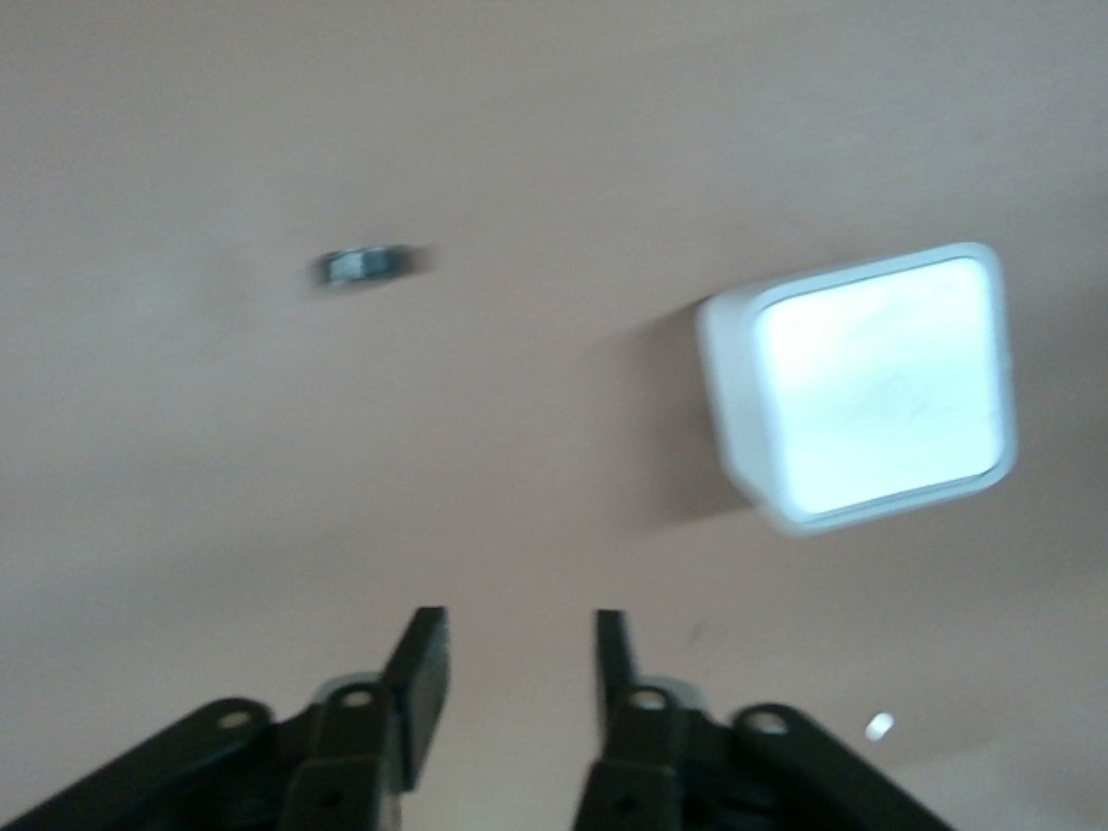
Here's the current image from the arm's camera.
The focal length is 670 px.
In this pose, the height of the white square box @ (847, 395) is five inches.
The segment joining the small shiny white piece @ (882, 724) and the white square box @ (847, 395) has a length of fourteen inches.
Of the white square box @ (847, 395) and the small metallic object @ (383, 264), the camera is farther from the small metallic object.
